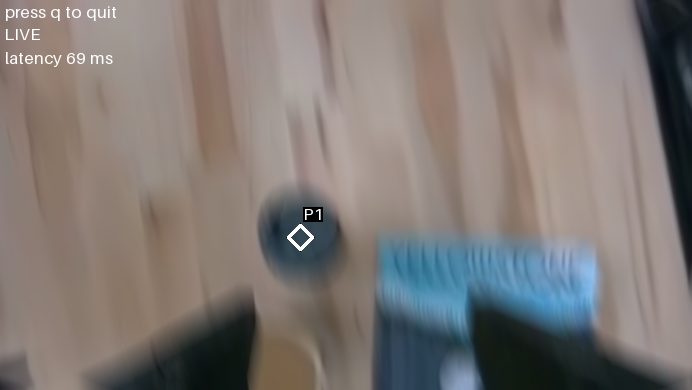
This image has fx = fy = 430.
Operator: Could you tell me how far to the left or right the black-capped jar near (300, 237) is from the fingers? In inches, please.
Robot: left 0.9 in
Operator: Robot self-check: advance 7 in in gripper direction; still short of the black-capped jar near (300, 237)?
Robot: no
